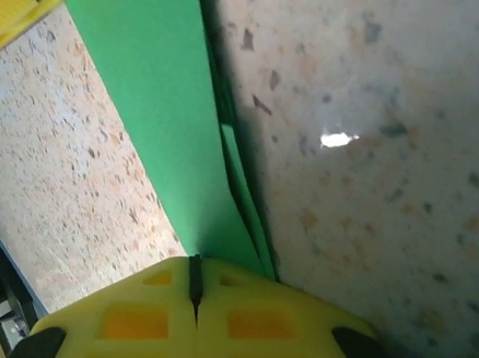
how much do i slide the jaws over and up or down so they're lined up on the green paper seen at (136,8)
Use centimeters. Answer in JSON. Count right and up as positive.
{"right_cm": -1.2, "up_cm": 5.6}
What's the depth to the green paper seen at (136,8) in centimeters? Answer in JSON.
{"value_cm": 8.1}
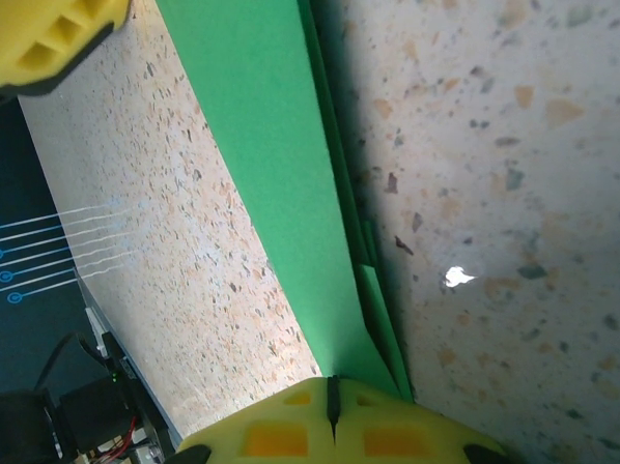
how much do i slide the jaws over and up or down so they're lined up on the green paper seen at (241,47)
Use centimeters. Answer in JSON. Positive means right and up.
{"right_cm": -1.9, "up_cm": 7.3}
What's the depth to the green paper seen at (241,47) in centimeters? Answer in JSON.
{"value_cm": 7.8}
